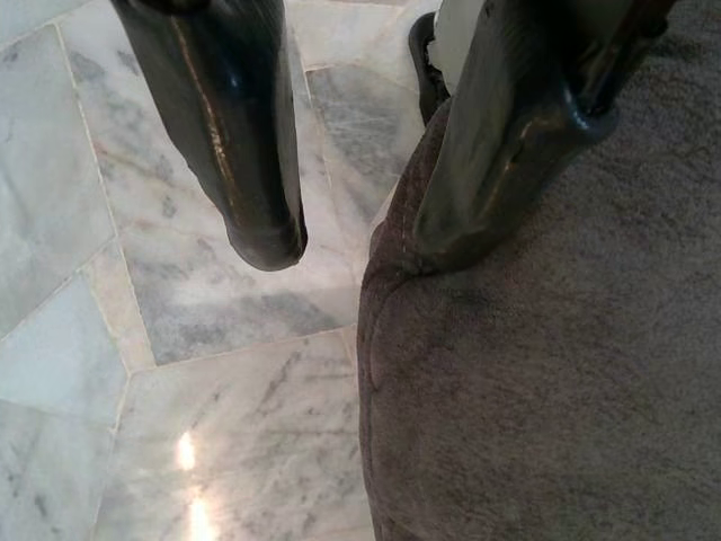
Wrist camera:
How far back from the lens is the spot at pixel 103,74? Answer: 0.605 meters
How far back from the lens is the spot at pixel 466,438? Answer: 0.091 meters
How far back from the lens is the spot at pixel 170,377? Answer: 0.665 meters
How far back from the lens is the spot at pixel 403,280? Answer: 0.113 meters
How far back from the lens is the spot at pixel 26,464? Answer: 0.690 meters
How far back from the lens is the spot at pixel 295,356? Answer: 0.659 meters
